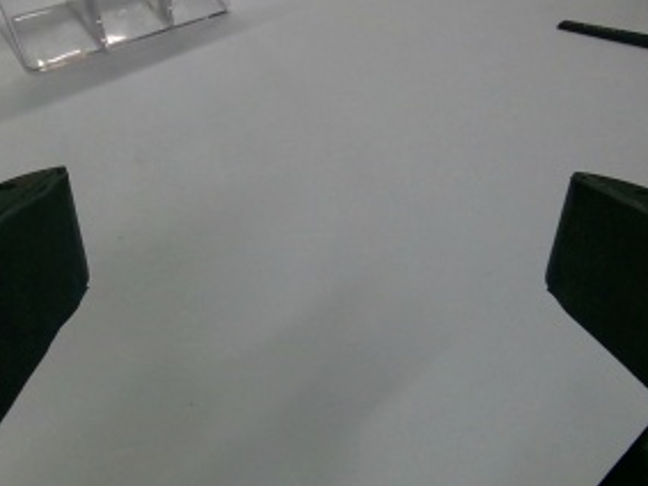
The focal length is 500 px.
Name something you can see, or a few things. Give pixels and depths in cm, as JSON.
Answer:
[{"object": "holder", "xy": [108, 8], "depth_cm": 25.3}]

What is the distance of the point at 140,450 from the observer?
6.07 inches

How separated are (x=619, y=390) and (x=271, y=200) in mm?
154

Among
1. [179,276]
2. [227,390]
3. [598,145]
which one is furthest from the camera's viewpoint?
[598,145]

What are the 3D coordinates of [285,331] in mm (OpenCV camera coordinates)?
(-15, 33, 186)

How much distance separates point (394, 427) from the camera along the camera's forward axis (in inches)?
6.73

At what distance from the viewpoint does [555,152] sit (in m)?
0.264

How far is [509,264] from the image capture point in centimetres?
21.8

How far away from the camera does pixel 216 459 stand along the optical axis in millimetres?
156

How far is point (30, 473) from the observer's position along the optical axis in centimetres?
14.5

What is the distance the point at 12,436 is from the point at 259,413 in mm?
79

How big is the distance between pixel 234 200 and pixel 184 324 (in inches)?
2.47

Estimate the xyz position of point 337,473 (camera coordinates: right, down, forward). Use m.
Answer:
(0.004, 0.073, 0.159)

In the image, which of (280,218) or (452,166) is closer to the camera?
(280,218)

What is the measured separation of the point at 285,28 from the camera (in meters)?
0.302

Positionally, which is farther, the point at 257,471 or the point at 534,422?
the point at 534,422

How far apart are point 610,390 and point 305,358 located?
11.3 centimetres

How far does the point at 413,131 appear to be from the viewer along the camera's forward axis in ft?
0.855
